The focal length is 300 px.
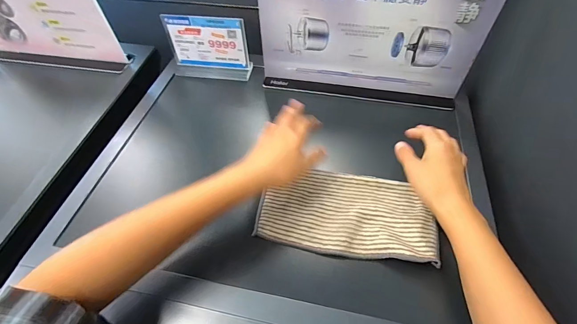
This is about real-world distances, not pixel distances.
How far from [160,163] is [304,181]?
11.34 inches

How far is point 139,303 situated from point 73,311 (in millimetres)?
95

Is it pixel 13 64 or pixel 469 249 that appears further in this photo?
pixel 13 64

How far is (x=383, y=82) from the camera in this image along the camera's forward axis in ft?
1.83

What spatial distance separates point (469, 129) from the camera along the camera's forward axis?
503mm

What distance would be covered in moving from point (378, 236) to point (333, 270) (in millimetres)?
79

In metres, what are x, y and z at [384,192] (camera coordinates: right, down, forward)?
(0.134, 0.043, 0.427)

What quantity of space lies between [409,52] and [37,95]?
0.93 meters

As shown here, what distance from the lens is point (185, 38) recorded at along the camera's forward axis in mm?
567

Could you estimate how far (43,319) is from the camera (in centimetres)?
23.1

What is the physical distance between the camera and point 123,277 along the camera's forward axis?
29.4 centimetres

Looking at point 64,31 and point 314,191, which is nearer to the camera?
point 314,191

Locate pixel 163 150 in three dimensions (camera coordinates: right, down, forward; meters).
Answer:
(-0.233, -0.022, 0.567)

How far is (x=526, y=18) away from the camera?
46.6 cm

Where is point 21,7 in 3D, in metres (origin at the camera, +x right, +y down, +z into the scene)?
(-0.520, -0.300, 0.593)

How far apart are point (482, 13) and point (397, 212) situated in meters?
0.31

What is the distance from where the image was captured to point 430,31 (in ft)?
1.54

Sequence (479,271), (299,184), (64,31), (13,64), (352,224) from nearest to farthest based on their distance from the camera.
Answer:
(479,271), (352,224), (299,184), (64,31), (13,64)

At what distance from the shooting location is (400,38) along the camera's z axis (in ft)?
1.60

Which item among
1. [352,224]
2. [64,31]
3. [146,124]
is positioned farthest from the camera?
[64,31]

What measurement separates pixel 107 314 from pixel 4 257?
22.4 cm

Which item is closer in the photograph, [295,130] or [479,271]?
[479,271]

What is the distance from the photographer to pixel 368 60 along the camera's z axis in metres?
0.53
